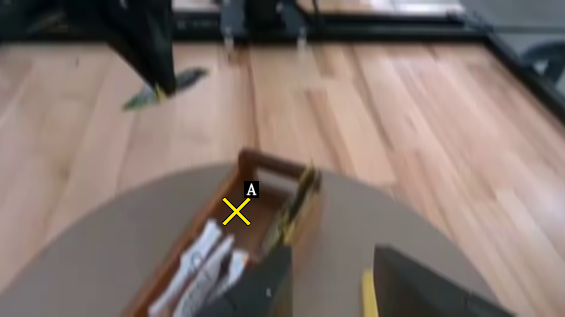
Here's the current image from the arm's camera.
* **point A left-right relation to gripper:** left
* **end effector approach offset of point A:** 18.7 cm
